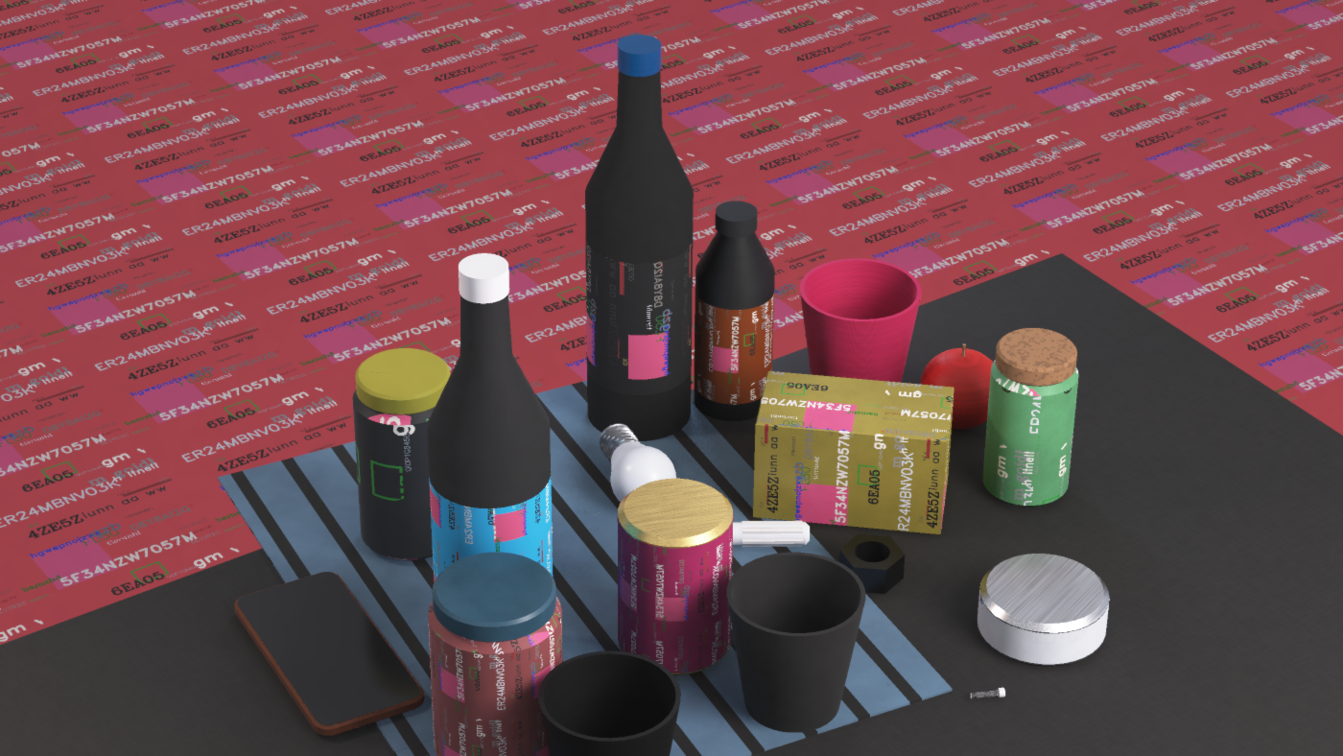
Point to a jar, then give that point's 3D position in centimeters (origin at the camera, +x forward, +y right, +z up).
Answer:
(492, 654), at (179.3, -10.7, -16.5)

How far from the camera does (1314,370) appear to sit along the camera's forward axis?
12.932ft

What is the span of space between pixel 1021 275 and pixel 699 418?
13.04 inches

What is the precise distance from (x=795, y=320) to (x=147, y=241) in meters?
0.924

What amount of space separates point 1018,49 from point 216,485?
5.377 feet

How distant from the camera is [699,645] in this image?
1935 mm

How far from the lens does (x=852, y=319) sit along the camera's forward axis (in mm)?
2142

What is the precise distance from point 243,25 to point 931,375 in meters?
2.800

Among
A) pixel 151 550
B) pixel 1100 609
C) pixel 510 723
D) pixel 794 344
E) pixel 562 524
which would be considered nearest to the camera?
pixel 510 723

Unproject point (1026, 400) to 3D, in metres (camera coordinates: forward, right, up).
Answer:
(2.057, 0.244, -0.015)

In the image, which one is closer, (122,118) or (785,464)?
(785,464)

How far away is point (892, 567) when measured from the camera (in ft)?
6.622

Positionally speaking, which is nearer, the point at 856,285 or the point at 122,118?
the point at 856,285

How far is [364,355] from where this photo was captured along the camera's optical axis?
3958 mm

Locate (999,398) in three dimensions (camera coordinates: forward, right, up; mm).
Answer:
(2072, 226, -14)

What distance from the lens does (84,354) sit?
3.955 metres

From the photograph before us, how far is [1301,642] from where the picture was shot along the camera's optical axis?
198.5 centimetres

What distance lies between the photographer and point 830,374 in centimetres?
218.2
